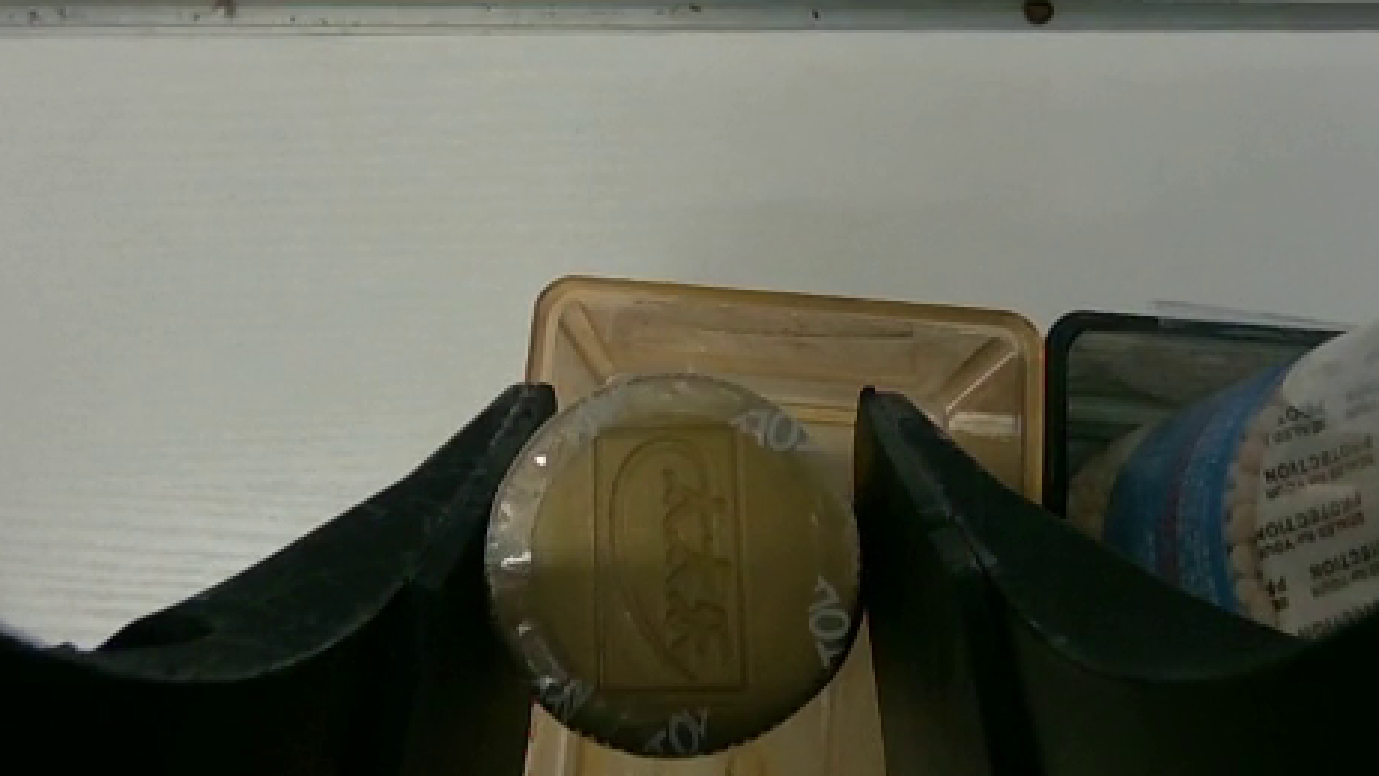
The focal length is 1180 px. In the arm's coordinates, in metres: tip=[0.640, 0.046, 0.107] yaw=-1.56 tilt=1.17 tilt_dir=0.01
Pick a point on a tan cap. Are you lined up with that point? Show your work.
Tan cap: pixel (670, 559)
Going straight down, the gripper lands at: (708, 496)
Offset right in the picture: about -0.002 m
Offset up in the picture: about -0.021 m
Picture right, in the arm's axes = (cos(yaw), sin(yaw)) = (cos(-1.56), sin(-1.56)) = (0.011, -1.000)
Picture up, in the arm's axes = (-sin(yaw), cos(yaw)) = (1.000, 0.011)
Move = offset right * picture right + offset up * picture up = -0.002 * (0.011, -1.000) + (-0.021) * (1.000, 0.011) = (-0.021, 0.002) m
New position = tip + move = (0.640, 0.046) + (-0.021, 0.002) = (0.619, 0.048) m
Length of the move = sqrt((-0.021)^2 + 0.002^2) = 0.021 m
Lined up (within 0.02 m)? 0.021 >= 0.02, so no
